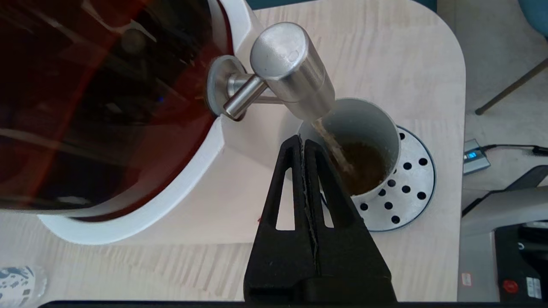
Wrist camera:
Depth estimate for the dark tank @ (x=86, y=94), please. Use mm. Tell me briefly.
Estimated at 105 mm.
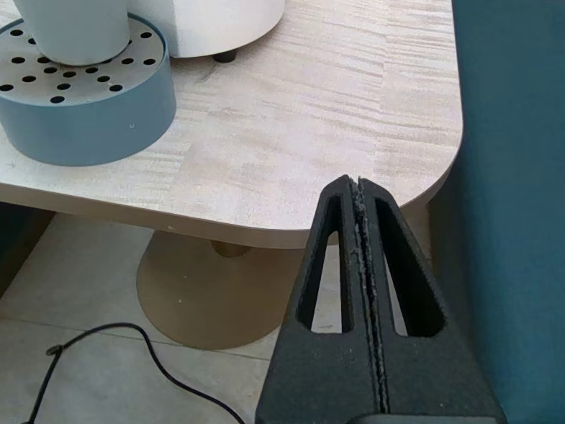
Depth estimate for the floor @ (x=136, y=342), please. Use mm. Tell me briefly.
Estimated at 901 mm.
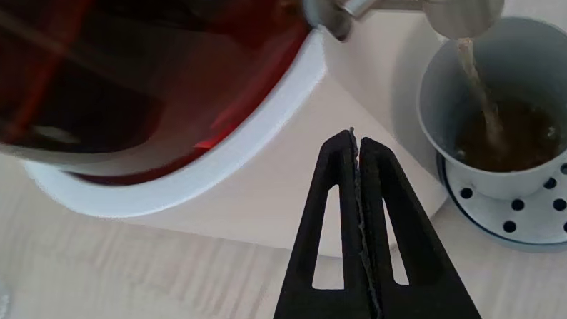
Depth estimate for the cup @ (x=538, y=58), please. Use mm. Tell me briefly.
Estimated at 221 mm.
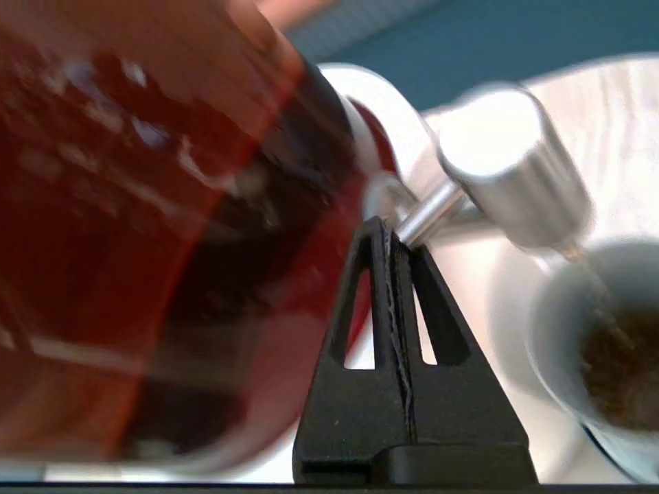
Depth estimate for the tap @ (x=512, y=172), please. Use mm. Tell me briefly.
Estimated at 93 mm.
